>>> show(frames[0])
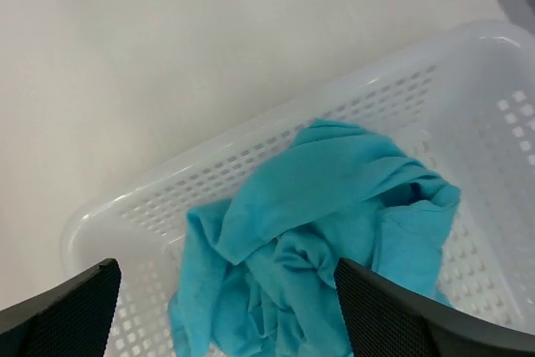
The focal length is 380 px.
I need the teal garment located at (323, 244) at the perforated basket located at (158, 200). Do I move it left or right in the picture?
Left.

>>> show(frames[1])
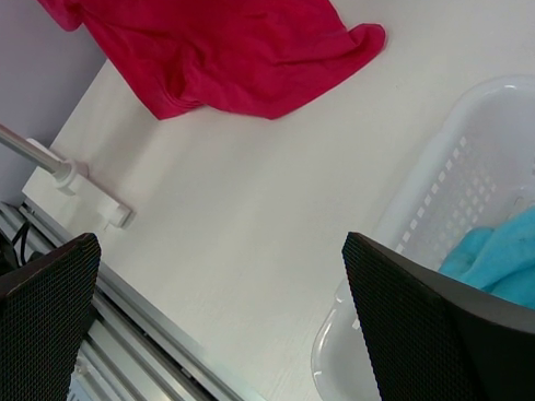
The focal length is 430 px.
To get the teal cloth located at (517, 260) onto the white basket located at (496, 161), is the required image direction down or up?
Up.

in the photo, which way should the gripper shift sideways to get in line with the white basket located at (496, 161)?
Right.

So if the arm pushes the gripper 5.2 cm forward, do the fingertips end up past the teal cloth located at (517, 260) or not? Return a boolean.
False

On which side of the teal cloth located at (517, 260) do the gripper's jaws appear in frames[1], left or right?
Left.

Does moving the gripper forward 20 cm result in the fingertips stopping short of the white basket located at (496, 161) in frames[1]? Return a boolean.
False

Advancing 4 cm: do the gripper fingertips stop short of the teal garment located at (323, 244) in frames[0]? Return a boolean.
True

